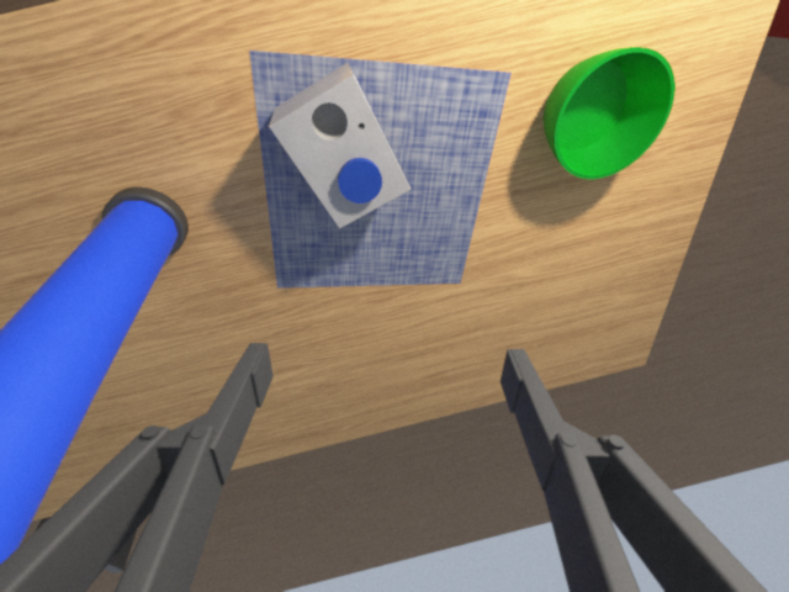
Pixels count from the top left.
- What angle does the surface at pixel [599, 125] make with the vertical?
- 90 deg.
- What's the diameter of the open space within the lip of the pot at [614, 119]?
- 13.2 cm.
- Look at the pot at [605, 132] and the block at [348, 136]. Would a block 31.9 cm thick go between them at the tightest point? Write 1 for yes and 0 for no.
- 0
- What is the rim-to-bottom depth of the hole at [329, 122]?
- 2.7 cm.
